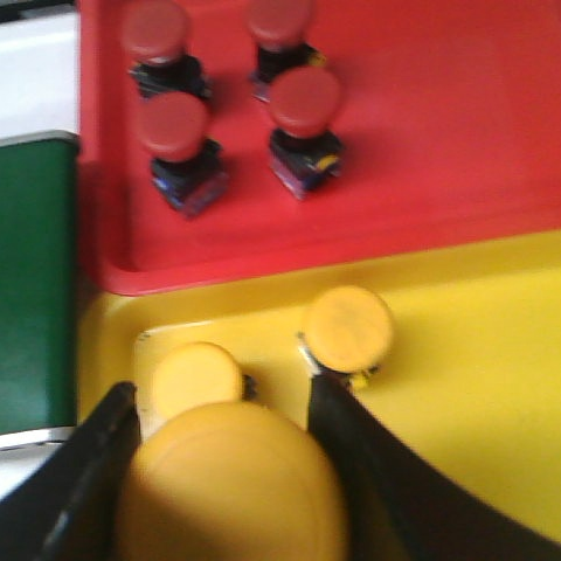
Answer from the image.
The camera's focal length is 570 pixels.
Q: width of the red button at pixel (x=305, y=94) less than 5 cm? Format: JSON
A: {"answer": true}
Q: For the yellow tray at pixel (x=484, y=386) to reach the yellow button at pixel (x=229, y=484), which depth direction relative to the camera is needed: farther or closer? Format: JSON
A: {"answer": "closer"}
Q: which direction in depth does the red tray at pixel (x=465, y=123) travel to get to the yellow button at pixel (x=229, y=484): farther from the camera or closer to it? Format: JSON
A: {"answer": "closer"}
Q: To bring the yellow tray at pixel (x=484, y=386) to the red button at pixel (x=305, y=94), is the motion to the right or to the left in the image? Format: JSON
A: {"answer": "left"}
